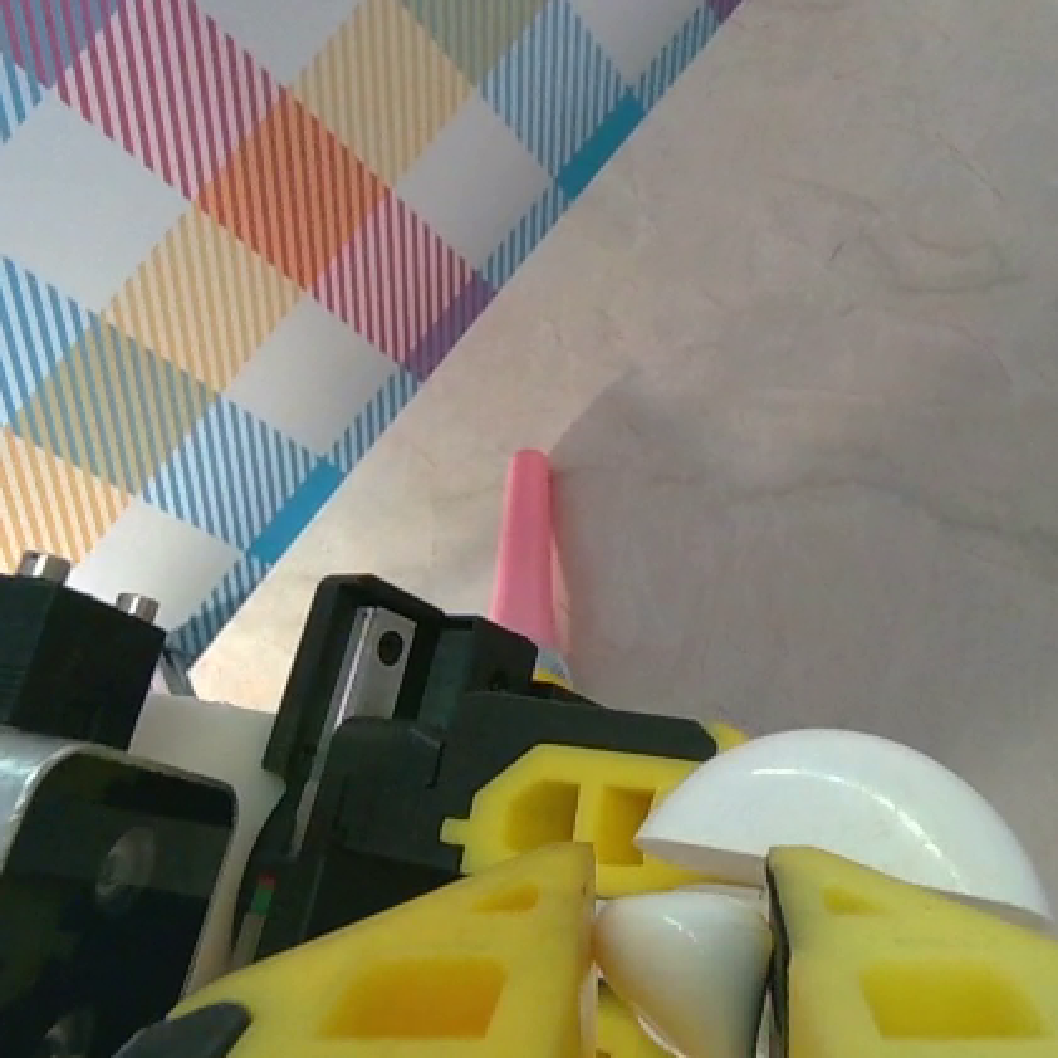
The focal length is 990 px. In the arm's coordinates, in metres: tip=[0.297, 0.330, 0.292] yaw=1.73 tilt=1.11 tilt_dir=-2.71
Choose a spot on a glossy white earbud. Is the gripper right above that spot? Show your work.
Glossy white earbud: pixel (682, 956)
Where the gripper would land: (682, 898)
Offset right in the picture ≈ 0.004 m
Offset up in the picture ≈ -0.006 m
Picture right, in the arm's axes = (cos(yaw), sin(yaw)) = (cos(1.73), sin(1.73)) = (-0.159, 0.987)
Picture up, in the arm's axes = (-sin(yaw), cos(yaw)) = (-0.987, -0.159)
Move = offset right * picture right + offset up * picture up = 0.004 * (-0.159, 0.987) + (-0.006) * (-0.987, -0.159) = (0.005, 0.005) m
New position = tip + move = (0.297, 0.330) + (0.005, 0.005) = (0.302, 0.335) m
Length of the move = sqrt(0.005^2 + 0.005^2) = 0.007 m
Lined up (within 0.02 m)? 0.007 < 0.02, so yes
